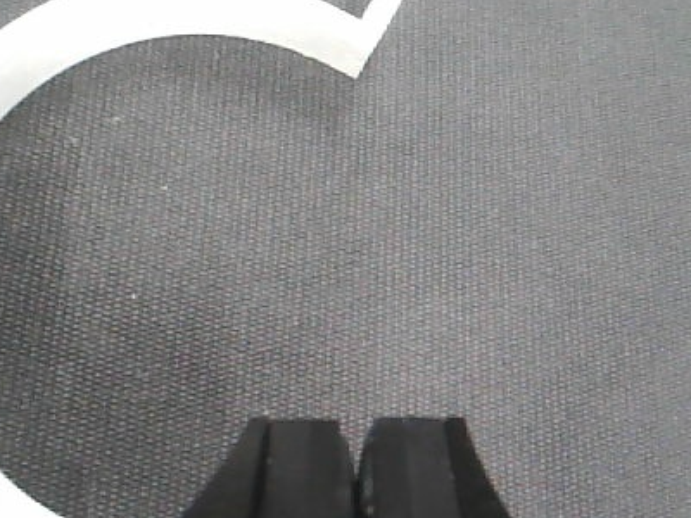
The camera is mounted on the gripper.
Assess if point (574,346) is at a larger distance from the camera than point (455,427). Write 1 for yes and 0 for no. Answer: 1
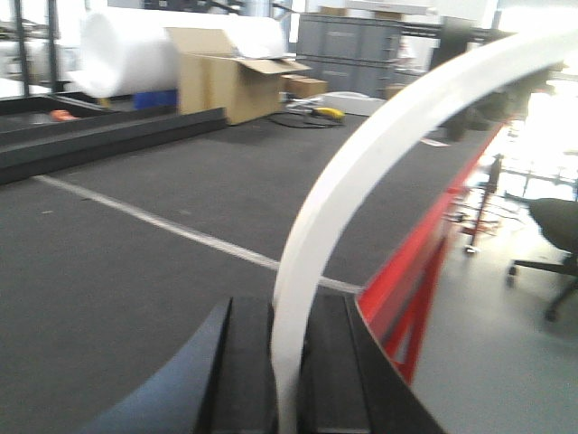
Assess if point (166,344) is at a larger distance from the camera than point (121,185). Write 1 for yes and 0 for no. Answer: 0
